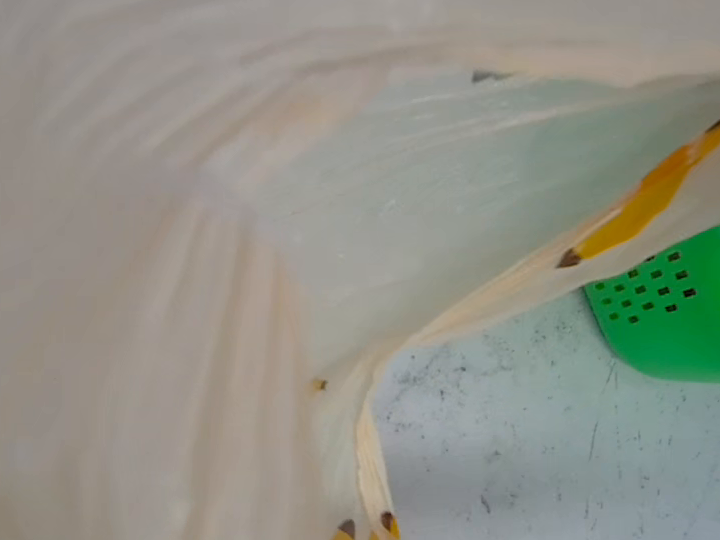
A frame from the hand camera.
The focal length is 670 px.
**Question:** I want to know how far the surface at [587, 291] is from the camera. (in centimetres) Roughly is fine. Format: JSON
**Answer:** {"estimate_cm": 36}

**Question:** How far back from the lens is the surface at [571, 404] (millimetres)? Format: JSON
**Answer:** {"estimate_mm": 353}

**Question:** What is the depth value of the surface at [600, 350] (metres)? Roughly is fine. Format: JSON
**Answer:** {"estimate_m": 0.37}

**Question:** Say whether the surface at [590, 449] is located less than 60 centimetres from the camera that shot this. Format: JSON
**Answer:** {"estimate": true}

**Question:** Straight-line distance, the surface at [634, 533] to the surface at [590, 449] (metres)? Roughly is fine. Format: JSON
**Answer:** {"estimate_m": 0.04}

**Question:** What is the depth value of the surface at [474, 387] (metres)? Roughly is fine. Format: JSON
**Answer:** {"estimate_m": 0.33}

